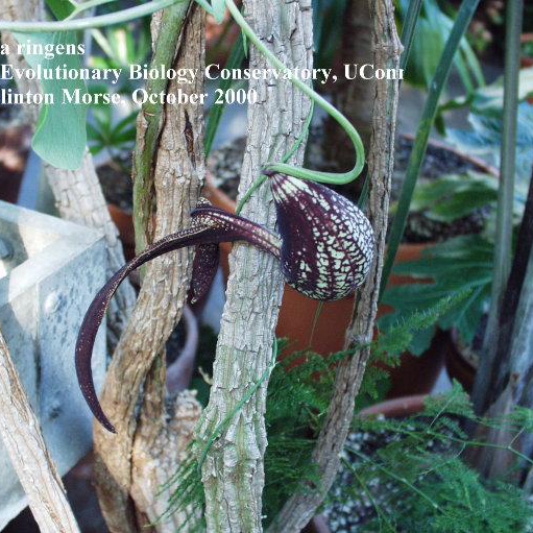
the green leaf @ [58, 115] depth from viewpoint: 48.3 centimetres
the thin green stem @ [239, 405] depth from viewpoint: 54.2 centimetres
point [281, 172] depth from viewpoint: 49.2 centimetres
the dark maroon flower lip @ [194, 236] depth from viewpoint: 53.1 centimetres
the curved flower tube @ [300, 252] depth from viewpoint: 49.3 centimetres
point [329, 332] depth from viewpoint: 93.3 centimetres
